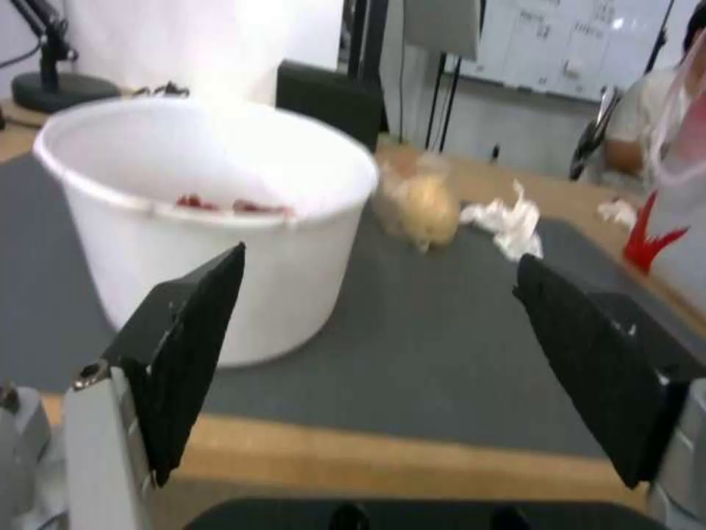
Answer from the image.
lens-to-pixel <168, 219> distance: 167 millimetres.
pixel <349, 302> distance from viewpoint: 314 millimetres.
Euclidean distance pixel <168, 219> to pixel <640, 266>: 609 millimetres.
pixel <640, 266> depth estimate: 511 millimetres.
depth of pixel <287, 121>: 347 millimetres.
distance camera to pixel <490, 121>: 3135 millimetres.
